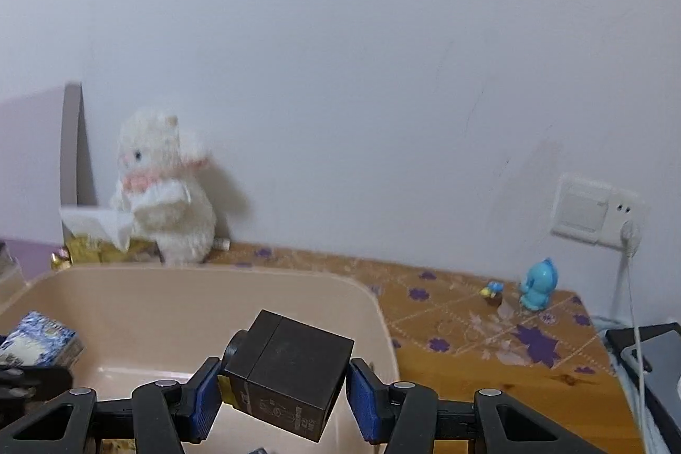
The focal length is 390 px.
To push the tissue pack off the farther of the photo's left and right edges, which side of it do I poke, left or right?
left
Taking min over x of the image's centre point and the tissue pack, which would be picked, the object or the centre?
the object
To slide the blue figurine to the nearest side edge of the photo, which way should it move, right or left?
right
